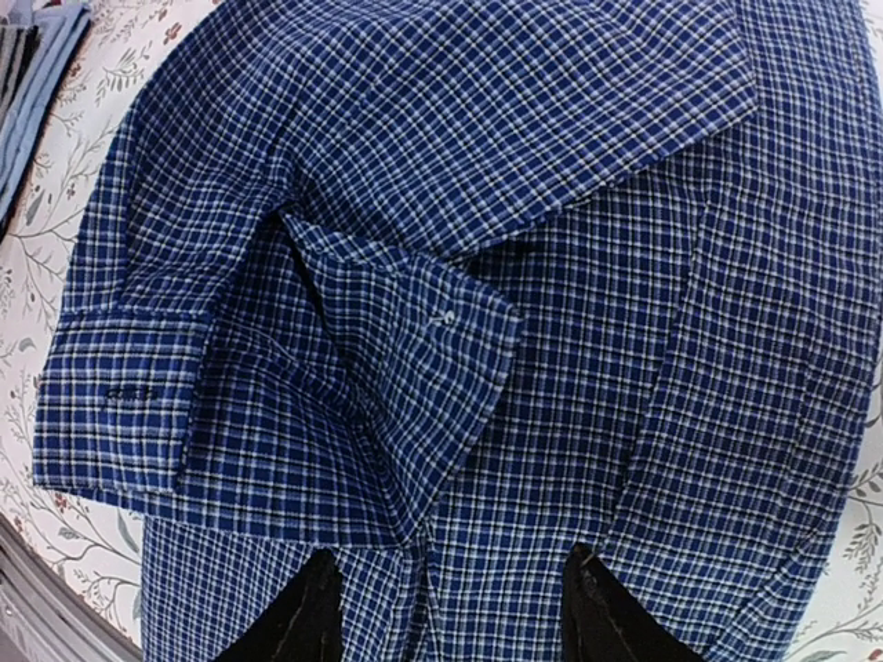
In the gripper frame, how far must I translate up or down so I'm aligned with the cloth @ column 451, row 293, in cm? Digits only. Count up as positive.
+4.0
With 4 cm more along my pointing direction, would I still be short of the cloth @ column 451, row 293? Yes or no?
Yes
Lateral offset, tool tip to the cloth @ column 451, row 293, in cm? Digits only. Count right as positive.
+0.1
